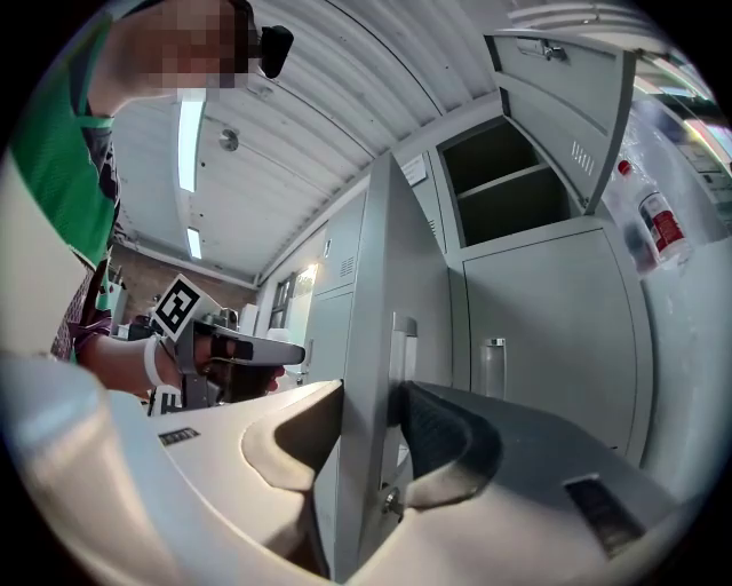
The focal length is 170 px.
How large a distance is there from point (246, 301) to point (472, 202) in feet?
16.901

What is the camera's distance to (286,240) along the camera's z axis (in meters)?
2.864

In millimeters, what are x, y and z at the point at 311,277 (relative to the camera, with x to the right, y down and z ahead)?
(-983, -321, 2821)

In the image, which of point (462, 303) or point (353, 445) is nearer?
point (353, 445)

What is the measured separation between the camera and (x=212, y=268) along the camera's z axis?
11.401 ft

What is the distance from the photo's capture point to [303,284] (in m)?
3.024

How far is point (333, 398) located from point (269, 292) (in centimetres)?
444.7

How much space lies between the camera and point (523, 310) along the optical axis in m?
0.211

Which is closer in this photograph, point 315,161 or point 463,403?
point 463,403

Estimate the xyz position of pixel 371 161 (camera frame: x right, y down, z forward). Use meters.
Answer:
(0.013, -1.345, 1.469)

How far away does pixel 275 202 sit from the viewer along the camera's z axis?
1993 mm

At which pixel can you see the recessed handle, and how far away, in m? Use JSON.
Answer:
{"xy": [400, 342], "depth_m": 0.103}

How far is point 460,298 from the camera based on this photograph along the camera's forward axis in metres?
0.292

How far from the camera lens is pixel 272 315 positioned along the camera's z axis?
12.423 ft

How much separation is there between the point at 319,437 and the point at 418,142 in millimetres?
1701

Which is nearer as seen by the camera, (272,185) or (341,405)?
(341,405)

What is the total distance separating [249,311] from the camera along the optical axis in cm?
343.8

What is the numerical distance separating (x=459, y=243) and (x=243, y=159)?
92.04 inches
